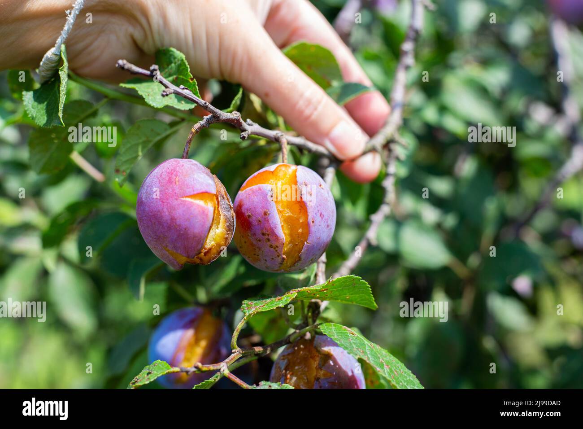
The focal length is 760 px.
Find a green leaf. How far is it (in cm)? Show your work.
Pixel: (321, 291)
Opposite edges: (241, 306), (369, 289)
Span in pixels = sqrt((369 - 241)^2 + (306 - 289)^2) = 129 px
Actual span ≈ 5.5 cm
Distance from the camera = focal length * actual span / span in pixels = 760 * 5.5 / 129 = 32.4 cm
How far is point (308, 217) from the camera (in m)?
0.324
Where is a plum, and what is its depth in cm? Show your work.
Pixel: (184, 213)
Opposite edges: (165, 161), (203, 264)
Span in pixels = sqrt((203 - 165)^2 + (264 - 161)^2) = 110 px
Actual span ≈ 4.4 cm
Distance from the camera = focal length * actual span / span in pixels = 760 * 4.4 / 110 = 30.4 cm
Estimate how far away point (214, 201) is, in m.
0.312
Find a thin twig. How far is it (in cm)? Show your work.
Pixel: (223, 116)
Opposite edges: (116, 65), (332, 157)
Span in pixels = sqrt((332 - 116)^2 + (157 - 65)^2) = 235 px
Actual span ≈ 9.7 cm
Distance from the camera = focal length * actual span / span in pixels = 760 * 9.7 / 235 = 31.4 cm
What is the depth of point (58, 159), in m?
0.411
